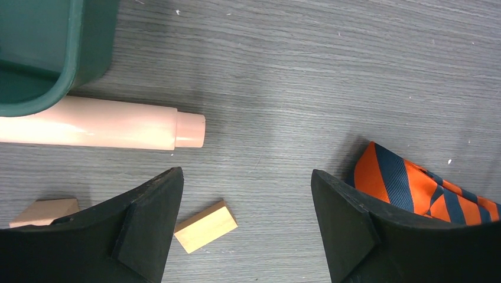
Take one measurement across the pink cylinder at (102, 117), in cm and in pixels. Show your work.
Actual size ~ 3.1 cm
Edge pixels: (101, 146), (104, 100)
Size in pixels = sqrt((104 - 101)**2 + (146 - 100)**2) = 46 px
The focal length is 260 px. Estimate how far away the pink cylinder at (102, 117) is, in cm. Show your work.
Depth = focal length * actual size / size in pixels = 260 * 3.1 / 46 = 17.5 cm
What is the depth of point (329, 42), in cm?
21.1
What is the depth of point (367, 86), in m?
0.230
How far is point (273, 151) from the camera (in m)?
0.227
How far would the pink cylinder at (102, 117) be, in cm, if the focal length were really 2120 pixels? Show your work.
Depth = focal length * actual size / size in pixels = 2120 * 3.1 / 46 = 142.9 cm
